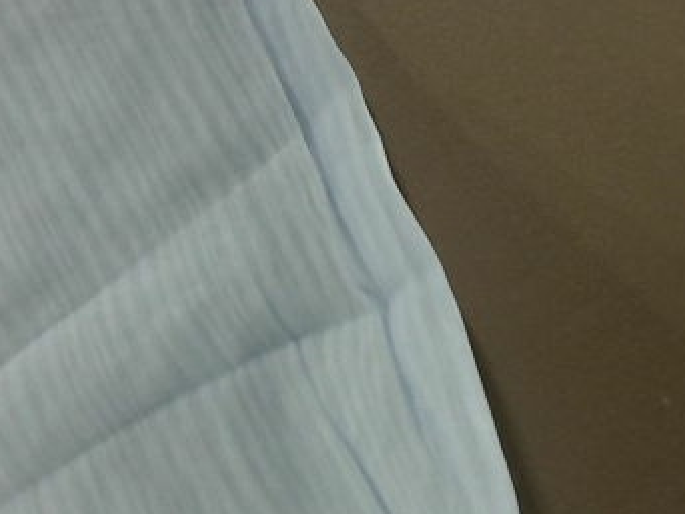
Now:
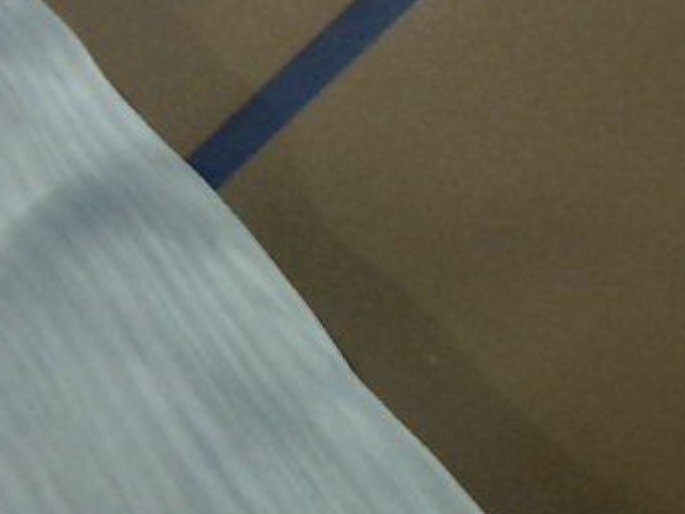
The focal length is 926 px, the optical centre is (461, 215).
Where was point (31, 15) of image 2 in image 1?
out of view
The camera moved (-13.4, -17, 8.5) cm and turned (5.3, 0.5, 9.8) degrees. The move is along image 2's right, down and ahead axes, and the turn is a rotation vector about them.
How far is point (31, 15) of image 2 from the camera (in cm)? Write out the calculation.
In image 1: out of view, so can't triangulate
Estimated depth ≈ 20.7 cm
